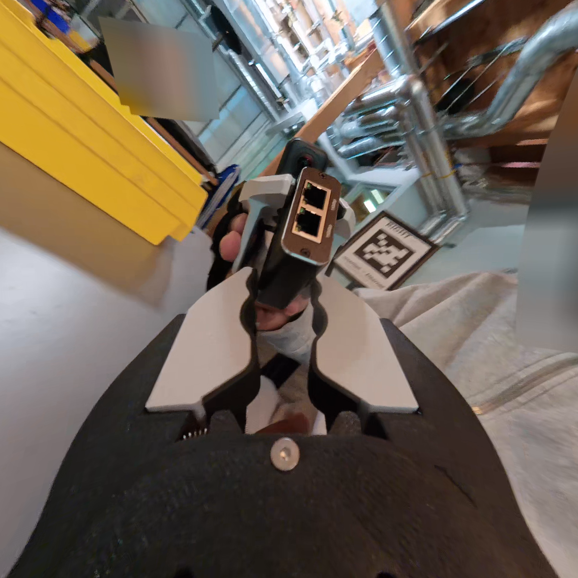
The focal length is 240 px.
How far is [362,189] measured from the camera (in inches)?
155.92

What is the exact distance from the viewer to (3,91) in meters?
0.219

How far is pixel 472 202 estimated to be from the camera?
2956mm

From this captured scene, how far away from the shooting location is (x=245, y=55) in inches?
188.36

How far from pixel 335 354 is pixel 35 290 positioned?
0.188 m

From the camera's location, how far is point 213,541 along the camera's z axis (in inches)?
1.56

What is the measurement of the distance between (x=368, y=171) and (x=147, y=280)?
176.14 inches

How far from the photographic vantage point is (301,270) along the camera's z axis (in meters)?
0.101

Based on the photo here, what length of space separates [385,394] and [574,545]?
0.199m

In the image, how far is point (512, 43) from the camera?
2069 mm

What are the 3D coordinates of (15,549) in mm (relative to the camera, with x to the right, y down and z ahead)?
(-89, 85, 79)

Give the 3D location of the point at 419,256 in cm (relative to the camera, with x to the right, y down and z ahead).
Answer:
(44.4, -11.2, 82.3)

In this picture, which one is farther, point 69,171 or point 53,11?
point 53,11

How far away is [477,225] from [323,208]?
3474mm

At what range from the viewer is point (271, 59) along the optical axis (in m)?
4.174

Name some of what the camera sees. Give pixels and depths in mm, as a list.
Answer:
- switch (309, 219): 105 mm
- black-and-white marker board (385, 250): 854 mm

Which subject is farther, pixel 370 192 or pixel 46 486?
pixel 370 192
